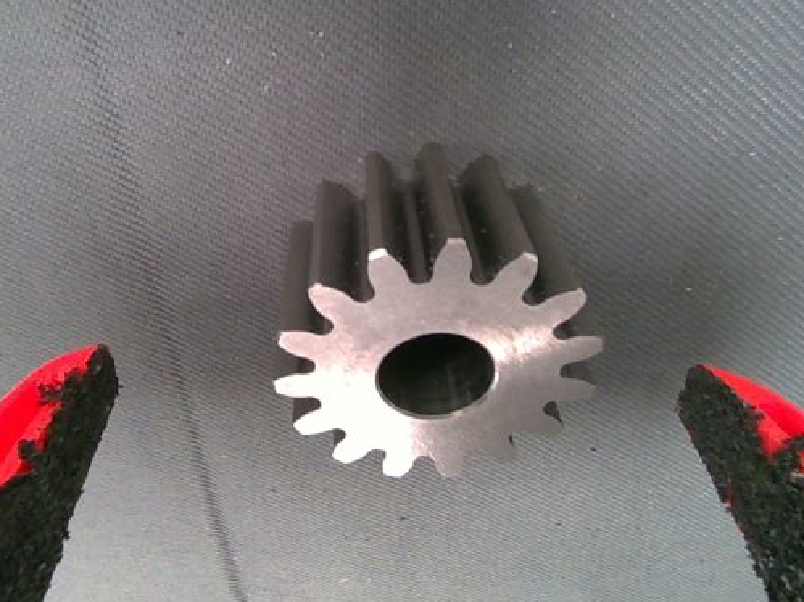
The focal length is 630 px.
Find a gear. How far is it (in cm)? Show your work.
Pixel: (495, 367)
Edges: (276, 387), (560, 245)
Span in pixels = √((560 - 276)² + (387 - 245)²) = 318 px
Real span ≈ 4.0 cm
Distance from the camera = focal length × real span / span in pixels = 630 × 4.0 / 318 = 7.9 cm
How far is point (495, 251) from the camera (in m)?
0.074
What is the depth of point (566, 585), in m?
0.151
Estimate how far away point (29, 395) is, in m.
0.079
